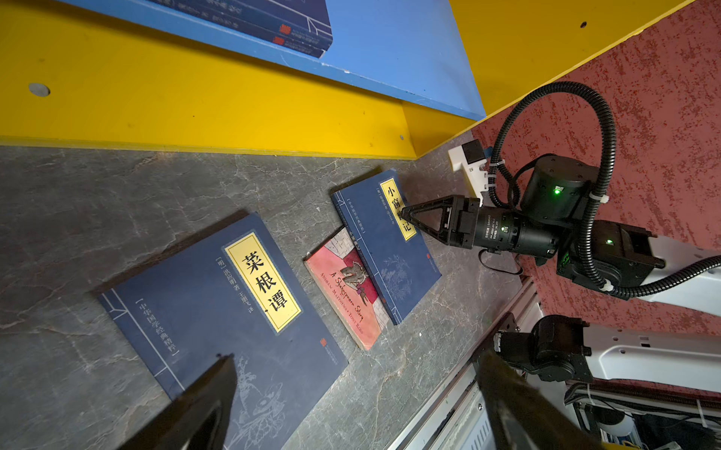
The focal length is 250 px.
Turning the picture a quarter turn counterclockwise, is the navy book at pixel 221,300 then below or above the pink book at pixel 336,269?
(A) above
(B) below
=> B
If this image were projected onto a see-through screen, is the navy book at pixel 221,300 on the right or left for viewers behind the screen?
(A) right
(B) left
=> A
